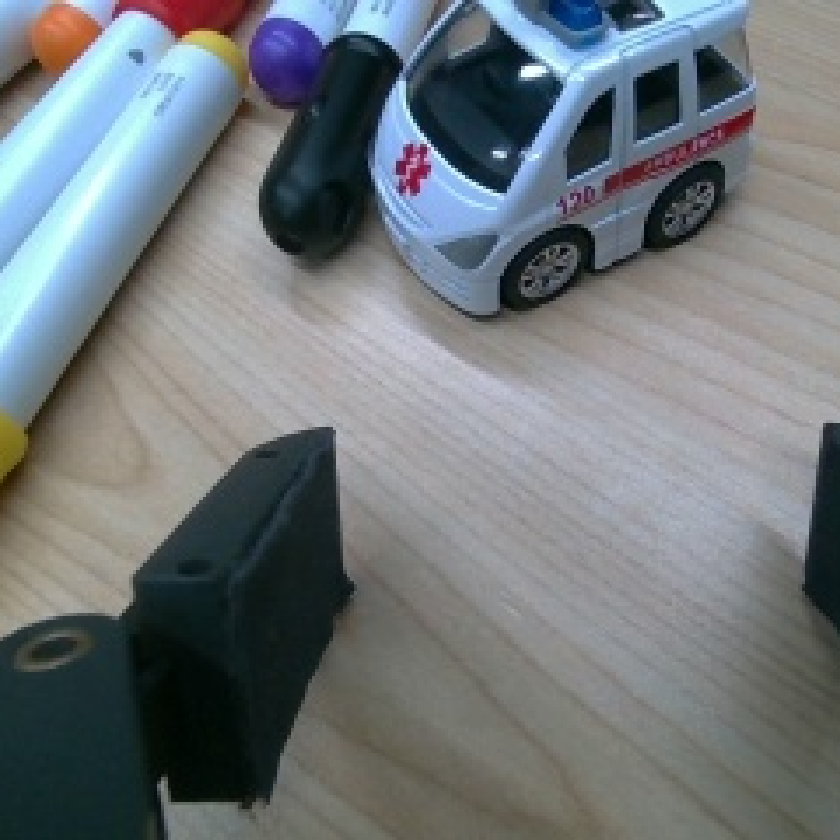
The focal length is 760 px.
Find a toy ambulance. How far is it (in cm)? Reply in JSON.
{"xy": [565, 131], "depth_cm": 10.6}
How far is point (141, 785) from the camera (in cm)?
4.6
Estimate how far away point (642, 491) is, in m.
0.114
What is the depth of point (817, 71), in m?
0.163
